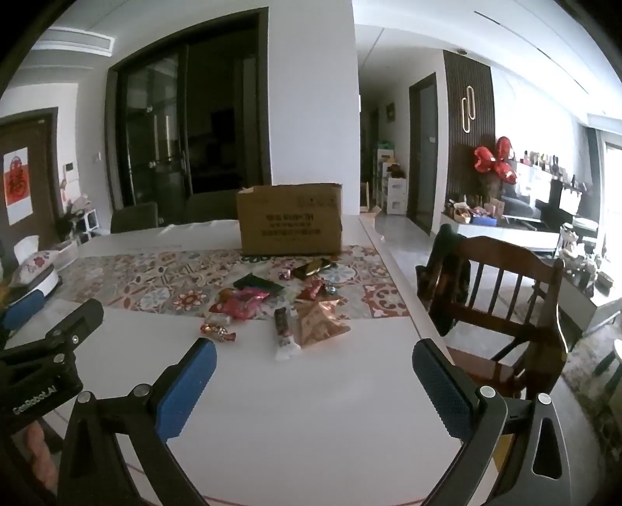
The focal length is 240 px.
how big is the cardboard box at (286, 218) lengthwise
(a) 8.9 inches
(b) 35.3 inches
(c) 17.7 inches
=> a
